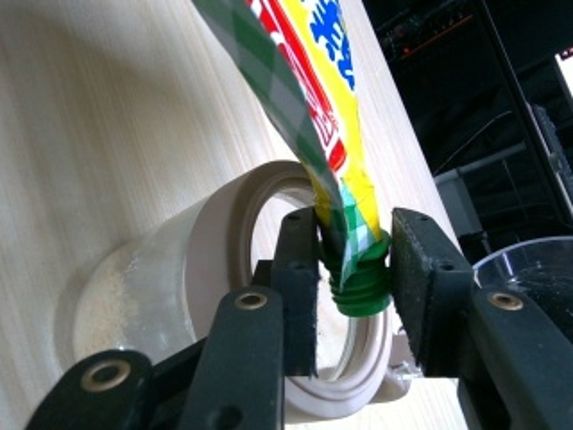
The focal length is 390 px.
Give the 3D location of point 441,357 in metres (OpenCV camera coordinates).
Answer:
(0.032, 0.030, 0.078)

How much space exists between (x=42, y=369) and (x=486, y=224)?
6.649 ft

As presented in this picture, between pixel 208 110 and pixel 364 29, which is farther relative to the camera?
pixel 364 29

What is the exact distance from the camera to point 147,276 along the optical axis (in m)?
0.128

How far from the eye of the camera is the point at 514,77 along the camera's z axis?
1065 millimetres

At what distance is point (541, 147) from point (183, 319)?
4.102 ft

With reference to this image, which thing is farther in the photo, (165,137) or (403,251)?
(165,137)

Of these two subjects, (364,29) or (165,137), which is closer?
(165,137)

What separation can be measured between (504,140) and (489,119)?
117 millimetres

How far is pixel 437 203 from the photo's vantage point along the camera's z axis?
525 millimetres

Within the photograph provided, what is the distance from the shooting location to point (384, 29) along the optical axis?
1.768 m

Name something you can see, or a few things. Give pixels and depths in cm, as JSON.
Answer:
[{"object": "white round container", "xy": [210, 249], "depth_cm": 10.3}]

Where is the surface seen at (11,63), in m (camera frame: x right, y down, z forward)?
(-0.114, -0.063, 0.172)

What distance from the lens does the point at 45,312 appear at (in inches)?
5.87

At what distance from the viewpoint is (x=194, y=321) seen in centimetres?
8.2

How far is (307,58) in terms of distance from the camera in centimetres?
6.8

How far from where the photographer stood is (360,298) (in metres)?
0.092
